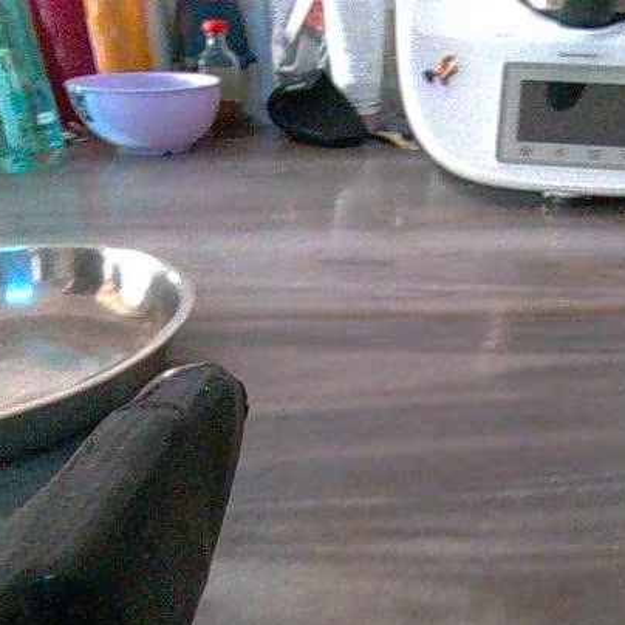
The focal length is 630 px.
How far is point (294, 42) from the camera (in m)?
0.67
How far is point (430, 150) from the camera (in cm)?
47.8
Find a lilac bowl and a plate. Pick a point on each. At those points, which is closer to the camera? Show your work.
Lilac bowl: pixel (136, 124), depth ≈ 57.2 cm
Plate: pixel (30, 339), depth ≈ 26.3 cm
Depths: 26.3 < 57.2
Closer to the camera: plate
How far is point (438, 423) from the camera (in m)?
0.23
